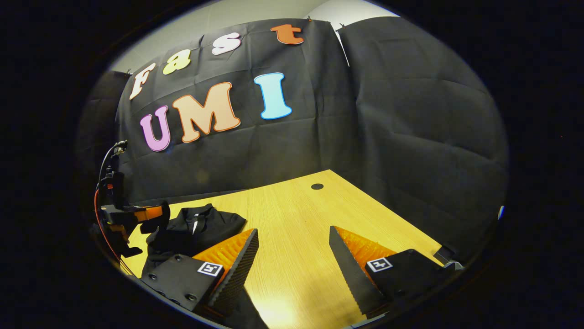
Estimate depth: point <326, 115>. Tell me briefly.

It's about 0.724 m away.

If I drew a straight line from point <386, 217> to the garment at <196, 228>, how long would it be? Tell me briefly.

I get 0.644 m.

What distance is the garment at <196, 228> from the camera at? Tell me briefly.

0.454 m.

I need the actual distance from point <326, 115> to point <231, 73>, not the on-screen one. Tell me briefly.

Approximately 0.597 m.

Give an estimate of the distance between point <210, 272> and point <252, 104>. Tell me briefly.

I get 0.811 m.

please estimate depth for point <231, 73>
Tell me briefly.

The depth is 0.577 m.

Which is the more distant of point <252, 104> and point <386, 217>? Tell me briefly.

Point <252, 104> is further away.

